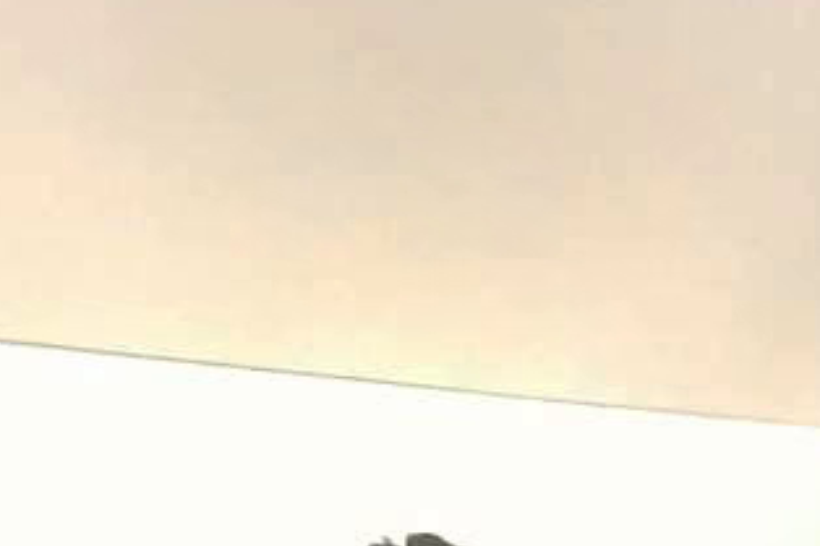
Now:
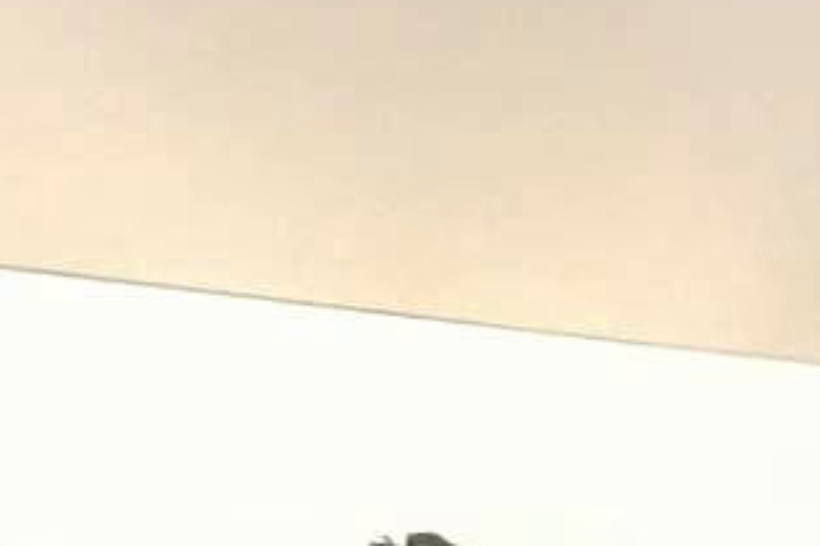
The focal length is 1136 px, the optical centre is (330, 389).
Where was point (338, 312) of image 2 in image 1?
[315, 375]
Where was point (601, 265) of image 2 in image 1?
[570, 326]
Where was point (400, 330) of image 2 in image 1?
[376, 392]
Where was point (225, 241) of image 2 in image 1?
[204, 308]
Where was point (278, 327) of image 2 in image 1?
[256, 391]
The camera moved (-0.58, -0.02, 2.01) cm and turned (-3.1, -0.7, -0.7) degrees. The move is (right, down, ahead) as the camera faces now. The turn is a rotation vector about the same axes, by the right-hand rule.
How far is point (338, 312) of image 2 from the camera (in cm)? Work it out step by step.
Match in image 1: (315, 375)
Lens distortion: small
Corrected for the turn = (315, 375) rotated by (3.1, 0.7, 0.7) degrees = (329, 313)
Parallax in x = 329 - 338 = -9 px, too small to triangulate
Depth ~ 81.7 cm
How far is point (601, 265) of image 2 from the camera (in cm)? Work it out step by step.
Match in image 1: (570, 326)
Lens distortion: small
Corrected for the turn = (570, 326) rotated by (3.1, 0.7, 0.7) degrees = (587, 267)
Parallax in x = 587 - 601 = -14 px
Pixels from centre = 587 - 330 = 257 px
Depth = (focal length * move right - pixels from centre * move ahead) / parallax = (1136 * (-0.58) - 257 * 2.01) / (-14) = (-658.88 - 516.57) / (-14) = -1175.45 / (-14) = 84.0 cm
